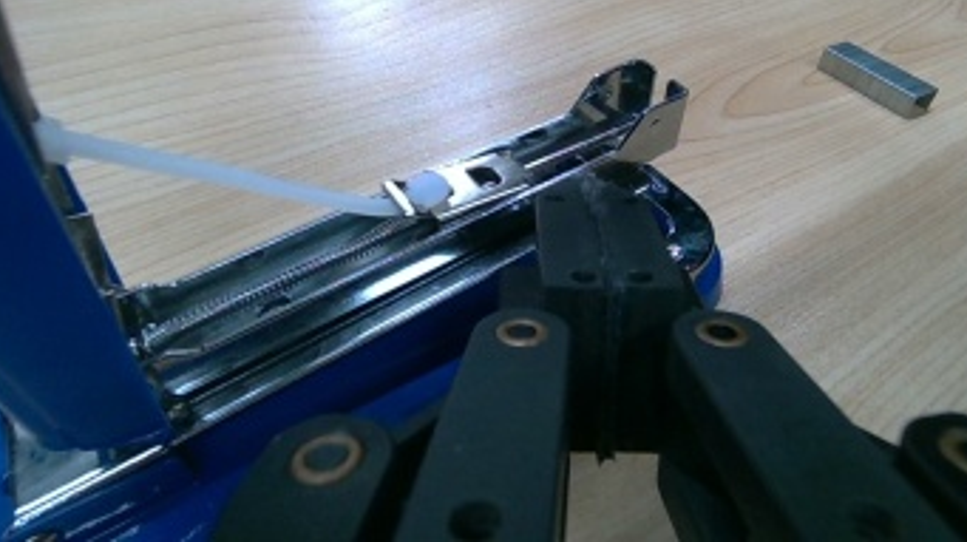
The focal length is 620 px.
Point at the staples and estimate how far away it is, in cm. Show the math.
Location: (880, 78)
Edges: (824, 52), (929, 107)
Apparent size = sqrt((929 - 824)**2 + (107 - 52)**2) = 119 px
Real size ~ 3.7 cm
Depth = focal length * real size / apparent size = 620 * 3.7 / 119 = 19.3 cm
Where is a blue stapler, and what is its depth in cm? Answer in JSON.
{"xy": [21, 288], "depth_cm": 5.3}
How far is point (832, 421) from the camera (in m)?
0.055
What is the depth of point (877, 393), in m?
0.119
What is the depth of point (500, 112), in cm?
18.5
